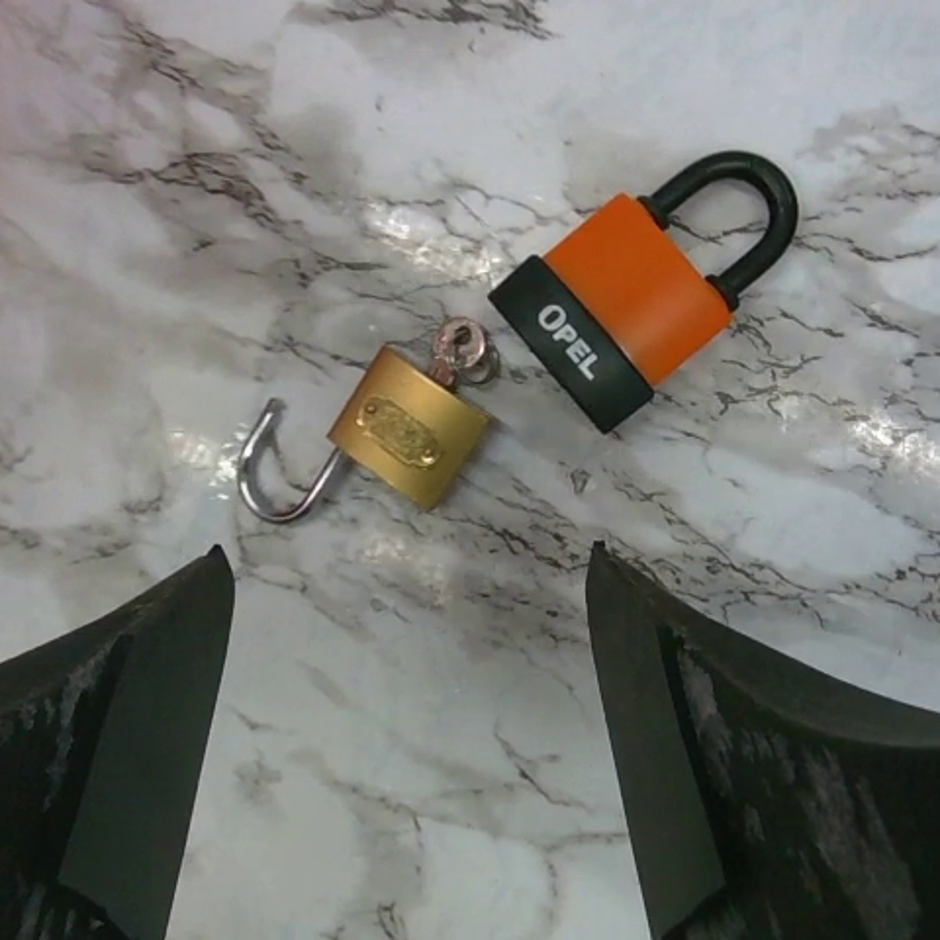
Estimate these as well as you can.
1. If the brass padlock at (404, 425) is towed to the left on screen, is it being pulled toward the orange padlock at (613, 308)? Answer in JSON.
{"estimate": "no"}
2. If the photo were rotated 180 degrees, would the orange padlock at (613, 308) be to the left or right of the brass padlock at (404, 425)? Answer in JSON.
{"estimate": "left"}
